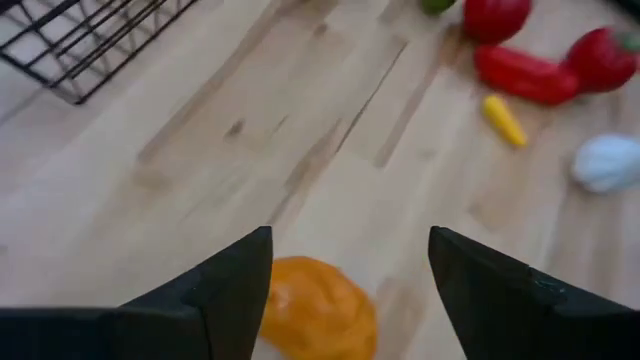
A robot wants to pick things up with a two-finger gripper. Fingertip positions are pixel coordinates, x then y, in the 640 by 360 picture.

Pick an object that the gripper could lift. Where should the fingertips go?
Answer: [[475, 96], [526, 153]]

